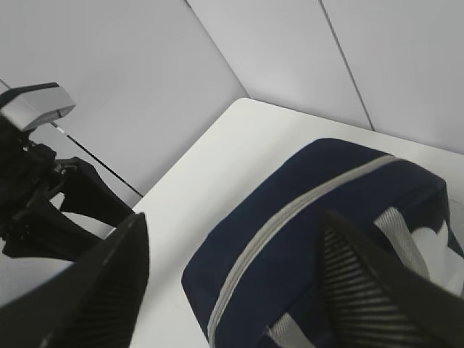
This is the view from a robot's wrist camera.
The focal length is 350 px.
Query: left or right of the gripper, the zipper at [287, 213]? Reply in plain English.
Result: To line up with the zipper at [287, 213], the gripper must shift right.
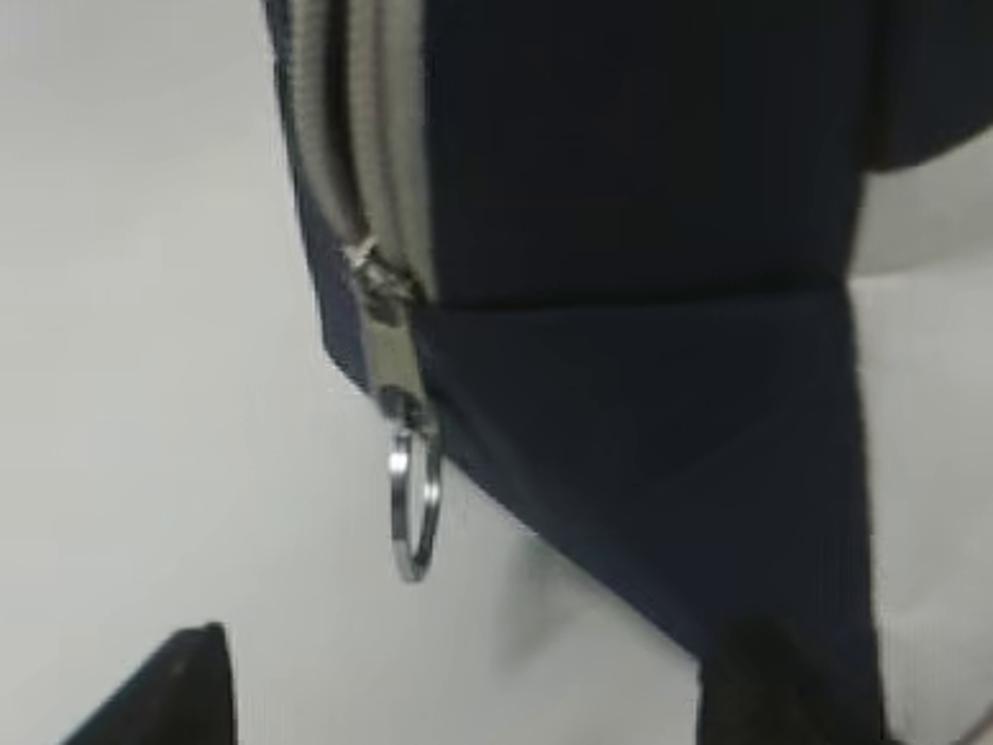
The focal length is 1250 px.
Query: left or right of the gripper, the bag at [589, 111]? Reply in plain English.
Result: To line up with the bag at [589, 111], the gripper must shift right.
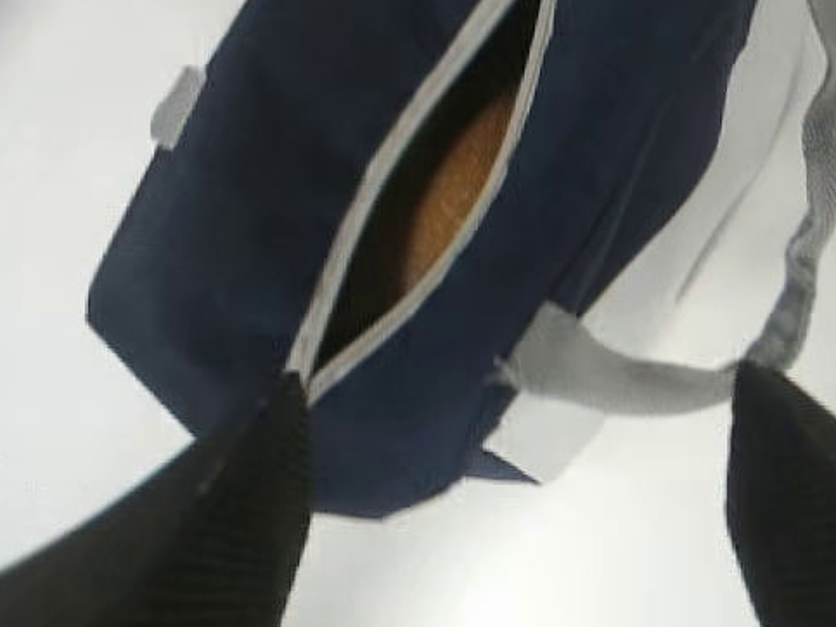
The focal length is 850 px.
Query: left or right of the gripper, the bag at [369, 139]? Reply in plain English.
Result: To line up with the bag at [369, 139], the gripper must shift left.
